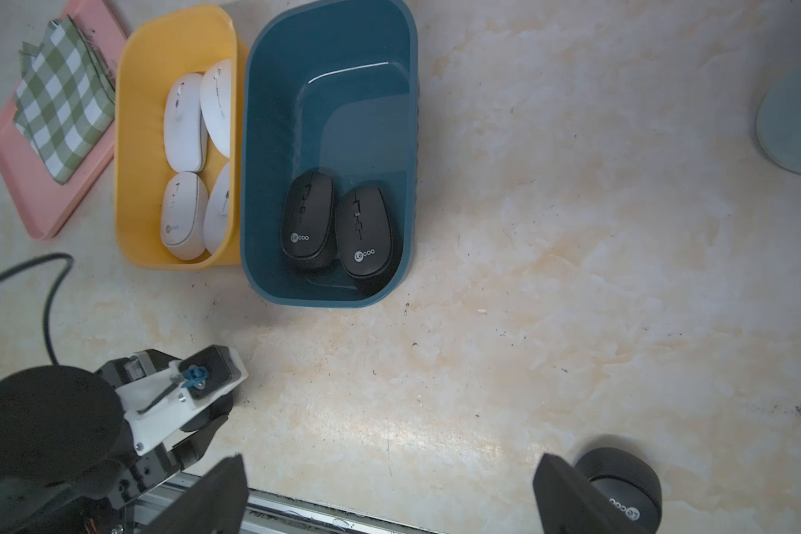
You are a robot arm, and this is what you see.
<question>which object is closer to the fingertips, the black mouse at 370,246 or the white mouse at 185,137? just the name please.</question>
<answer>The black mouse</answer>
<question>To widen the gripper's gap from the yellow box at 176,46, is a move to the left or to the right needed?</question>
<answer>Right</answer>
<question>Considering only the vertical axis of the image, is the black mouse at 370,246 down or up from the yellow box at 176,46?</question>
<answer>Down</answer>
